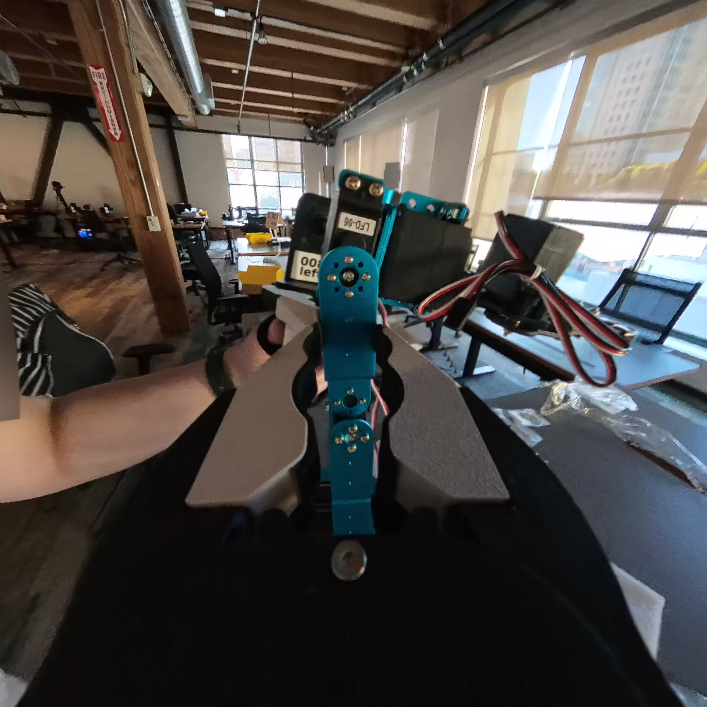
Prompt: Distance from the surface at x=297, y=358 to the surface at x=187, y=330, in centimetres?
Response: Roughly 358 centimeters in a straight line.

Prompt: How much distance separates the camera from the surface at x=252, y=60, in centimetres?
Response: The surface at x=252, y=60 sits about 456 centimeters away.

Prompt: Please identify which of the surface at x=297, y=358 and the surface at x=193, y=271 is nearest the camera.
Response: The closer one is the surface at x=297, y=358.

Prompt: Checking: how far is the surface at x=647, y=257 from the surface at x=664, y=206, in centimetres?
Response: roughly 44 centimeters

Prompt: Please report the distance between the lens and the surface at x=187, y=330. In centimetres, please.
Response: 321 centimeters.

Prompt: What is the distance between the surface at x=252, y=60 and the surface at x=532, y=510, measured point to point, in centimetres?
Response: I get 658 centimeters.

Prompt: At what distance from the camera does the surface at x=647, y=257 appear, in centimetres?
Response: Somewhere near 285 centimeters.

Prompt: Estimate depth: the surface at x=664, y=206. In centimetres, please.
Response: It's 268 centimeters away.

